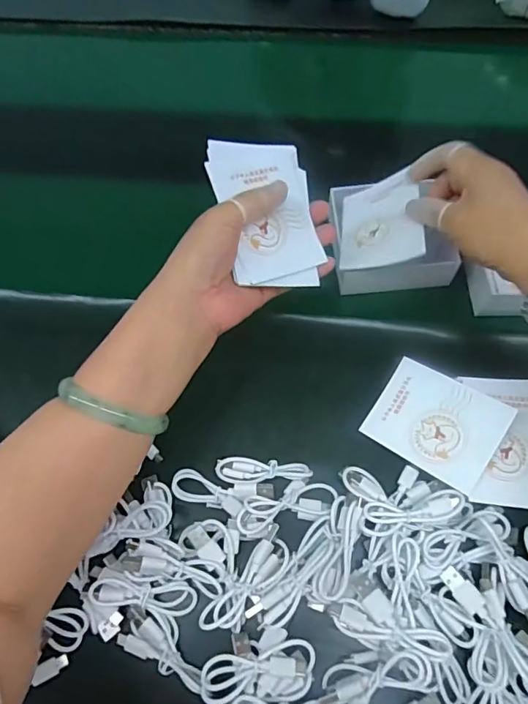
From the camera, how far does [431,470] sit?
0.349 meters

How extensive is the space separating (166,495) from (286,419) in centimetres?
10.8

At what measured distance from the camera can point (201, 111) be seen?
3.001 feet

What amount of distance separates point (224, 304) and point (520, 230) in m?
0.199

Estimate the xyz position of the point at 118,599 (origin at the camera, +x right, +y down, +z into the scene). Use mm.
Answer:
(-96, 162, 316)

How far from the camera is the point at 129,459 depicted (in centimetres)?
29.4

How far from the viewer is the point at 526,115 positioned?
69.4 cm

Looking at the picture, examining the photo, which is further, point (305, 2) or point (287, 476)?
point (305, 2)

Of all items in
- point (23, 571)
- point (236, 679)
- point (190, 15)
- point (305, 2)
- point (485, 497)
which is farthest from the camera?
point (190, 15)

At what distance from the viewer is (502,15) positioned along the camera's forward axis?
1.931 ft

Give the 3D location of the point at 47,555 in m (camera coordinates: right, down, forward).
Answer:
(-0.116, 0.109, 0.259)

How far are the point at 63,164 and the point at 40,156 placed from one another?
0.044m

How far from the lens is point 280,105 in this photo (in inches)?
31.36

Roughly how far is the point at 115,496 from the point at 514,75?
2.359ft

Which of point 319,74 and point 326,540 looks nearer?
point 326,540

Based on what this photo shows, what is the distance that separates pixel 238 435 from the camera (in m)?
0.383

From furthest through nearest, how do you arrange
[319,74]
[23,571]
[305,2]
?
[319,74] > [305,2] > [23,571]

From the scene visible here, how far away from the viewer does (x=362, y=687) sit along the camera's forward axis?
291 millimetres

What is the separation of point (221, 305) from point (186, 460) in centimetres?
12.9

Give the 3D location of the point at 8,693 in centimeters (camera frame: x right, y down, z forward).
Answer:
(-12.7, 17.0, 24.1)

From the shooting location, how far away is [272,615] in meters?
0.313

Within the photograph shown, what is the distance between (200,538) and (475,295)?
305 mm
